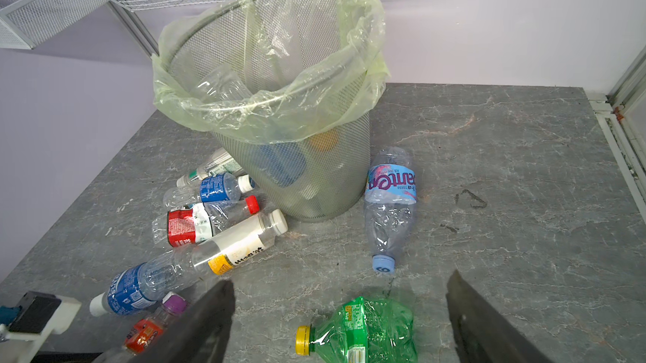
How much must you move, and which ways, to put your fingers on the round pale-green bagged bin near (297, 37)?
Left 67 millimetres, then up 58 millimetres, then forward 400 millimetres.
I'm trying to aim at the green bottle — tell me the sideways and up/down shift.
Right 30 millimetres, then down 257 millimetres.
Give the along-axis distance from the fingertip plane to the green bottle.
~120 millimetres.
